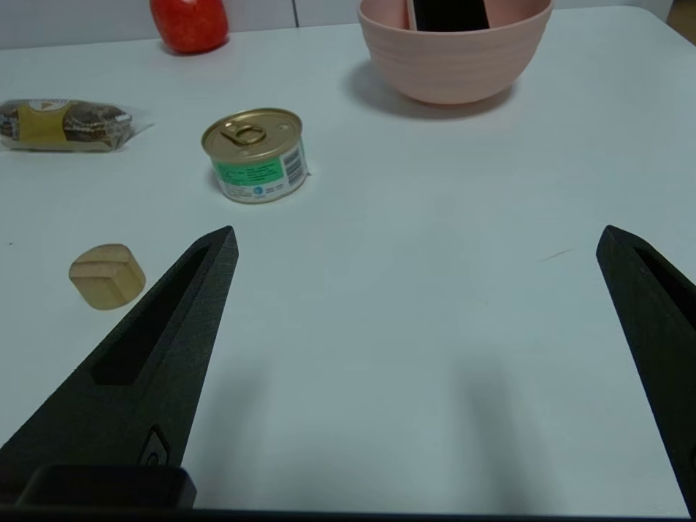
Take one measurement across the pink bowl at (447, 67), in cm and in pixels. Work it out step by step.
Actual size ≈ 12.2 cm
Edge pixels: (369, 50), (535, 50)
Size in the image = 535 − 369 = 166 px
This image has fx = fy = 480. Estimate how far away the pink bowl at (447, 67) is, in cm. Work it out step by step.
Distance from the camera = focal length × actual size / size in the image = 480 × 12.2 / 166 = 35.3 cm
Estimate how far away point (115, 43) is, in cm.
57.8
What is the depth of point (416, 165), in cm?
33.9
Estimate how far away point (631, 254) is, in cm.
10.3
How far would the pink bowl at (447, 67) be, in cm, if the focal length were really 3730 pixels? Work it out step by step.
Distance from the camera = focal length × actual size / size in the image = 3730 × 12.2 / 166 = 274.1 cm
